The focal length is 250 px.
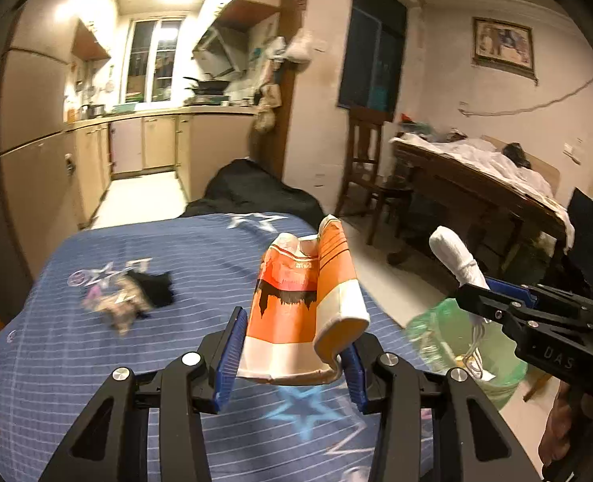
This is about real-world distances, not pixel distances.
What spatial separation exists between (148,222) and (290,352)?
1.638ft

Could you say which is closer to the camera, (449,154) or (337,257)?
(337,257)

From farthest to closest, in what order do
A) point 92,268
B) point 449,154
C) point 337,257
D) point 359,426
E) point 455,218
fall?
1. point 455,218
2. point 449,154
3. point 92,268
4. point 359,426
5. point 337,257

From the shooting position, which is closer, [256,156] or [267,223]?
[267,223]

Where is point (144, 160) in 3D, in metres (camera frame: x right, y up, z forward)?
(-1.861, 1.008, 2.473)

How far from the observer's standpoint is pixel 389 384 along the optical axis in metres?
0.063

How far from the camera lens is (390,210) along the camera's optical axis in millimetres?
2086

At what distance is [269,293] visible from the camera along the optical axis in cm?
12.0

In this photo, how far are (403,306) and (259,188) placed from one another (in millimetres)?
1006

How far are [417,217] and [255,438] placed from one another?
1748 millimetres

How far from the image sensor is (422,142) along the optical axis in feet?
3.140

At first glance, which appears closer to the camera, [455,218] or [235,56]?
[455,218]

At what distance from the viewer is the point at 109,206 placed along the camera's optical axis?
1710 millimetres

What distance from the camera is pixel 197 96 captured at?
174.1cm

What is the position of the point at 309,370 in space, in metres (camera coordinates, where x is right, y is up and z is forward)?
(0.006, -0.052, 0.088)

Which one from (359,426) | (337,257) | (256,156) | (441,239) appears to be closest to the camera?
(337,257)

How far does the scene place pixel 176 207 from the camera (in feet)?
5.960

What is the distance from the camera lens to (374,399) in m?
0.060

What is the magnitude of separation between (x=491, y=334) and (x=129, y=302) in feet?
2.147

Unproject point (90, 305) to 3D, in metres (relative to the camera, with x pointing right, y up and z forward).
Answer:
(-0.294, -0.088, 0.247)

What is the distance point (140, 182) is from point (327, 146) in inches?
81.44

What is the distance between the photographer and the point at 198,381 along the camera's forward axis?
6.4cm
